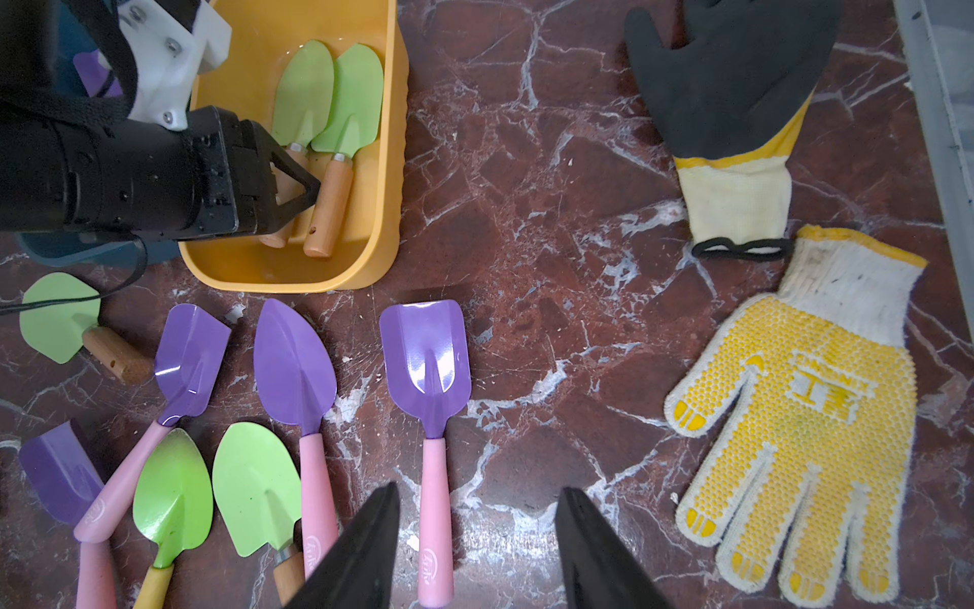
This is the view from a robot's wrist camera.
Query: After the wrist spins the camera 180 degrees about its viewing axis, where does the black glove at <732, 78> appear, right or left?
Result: left
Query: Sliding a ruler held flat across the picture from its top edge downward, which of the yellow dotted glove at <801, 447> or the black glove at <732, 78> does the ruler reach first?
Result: the black glove
